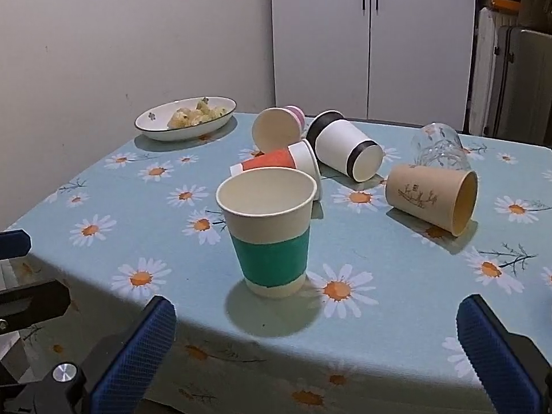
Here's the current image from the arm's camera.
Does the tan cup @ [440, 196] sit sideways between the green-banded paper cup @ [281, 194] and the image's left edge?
no
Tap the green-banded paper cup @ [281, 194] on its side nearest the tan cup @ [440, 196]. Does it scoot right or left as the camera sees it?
left
